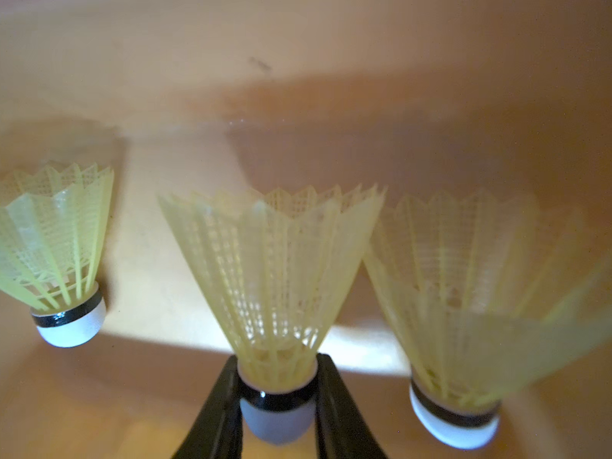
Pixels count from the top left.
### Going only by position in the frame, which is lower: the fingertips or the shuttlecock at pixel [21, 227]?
the fingertips

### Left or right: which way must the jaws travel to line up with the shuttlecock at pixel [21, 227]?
left

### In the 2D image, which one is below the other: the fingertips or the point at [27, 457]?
the point at [27, 457]

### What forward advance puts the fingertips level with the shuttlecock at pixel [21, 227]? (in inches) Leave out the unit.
0.6

